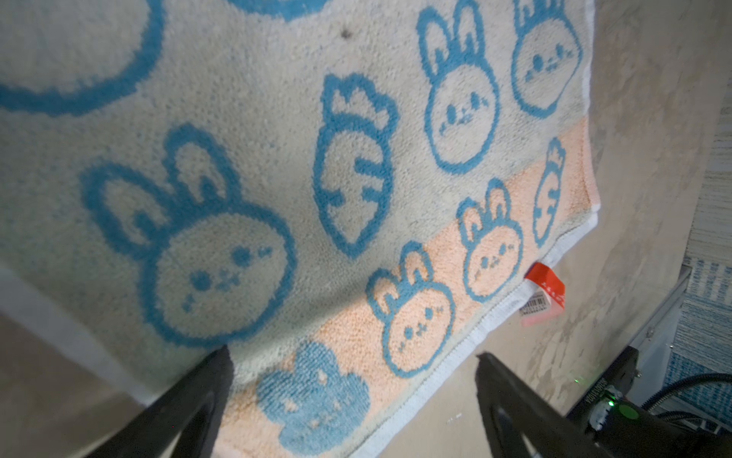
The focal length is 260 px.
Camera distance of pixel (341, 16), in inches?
3in
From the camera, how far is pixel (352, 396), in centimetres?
13cm
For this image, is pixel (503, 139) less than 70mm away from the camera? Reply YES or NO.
NO
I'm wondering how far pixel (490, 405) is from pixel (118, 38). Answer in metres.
0.15m
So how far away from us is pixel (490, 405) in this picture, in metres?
0.08m
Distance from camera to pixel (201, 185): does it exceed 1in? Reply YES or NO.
YES
